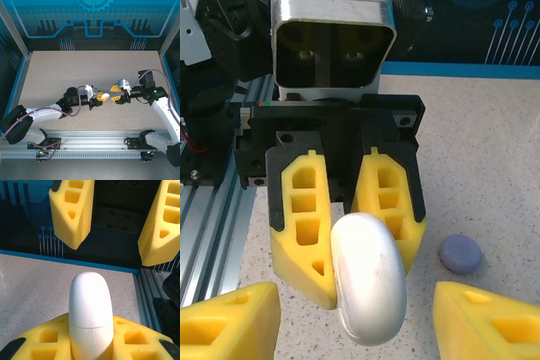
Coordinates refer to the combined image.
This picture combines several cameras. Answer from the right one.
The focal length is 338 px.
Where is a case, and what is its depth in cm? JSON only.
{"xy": [368, 278], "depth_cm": 11.1}
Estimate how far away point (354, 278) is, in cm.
11.2
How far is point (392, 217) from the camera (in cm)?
14.7
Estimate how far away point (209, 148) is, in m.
0.509
